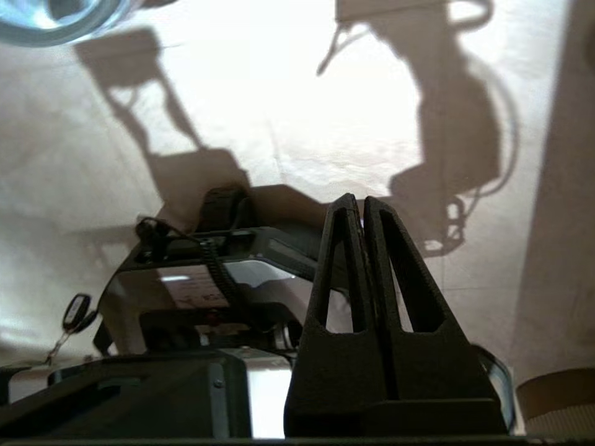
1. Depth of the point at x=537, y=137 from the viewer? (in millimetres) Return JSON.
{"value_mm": 661}
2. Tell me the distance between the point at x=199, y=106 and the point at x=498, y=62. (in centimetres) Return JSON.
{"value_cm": 50.2}
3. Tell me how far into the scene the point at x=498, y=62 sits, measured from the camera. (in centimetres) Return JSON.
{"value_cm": 60.0}
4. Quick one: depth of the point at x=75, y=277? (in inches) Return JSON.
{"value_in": 41.8}
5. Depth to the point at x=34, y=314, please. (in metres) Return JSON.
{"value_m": 1.186}
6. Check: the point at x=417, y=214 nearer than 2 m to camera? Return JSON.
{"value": true}
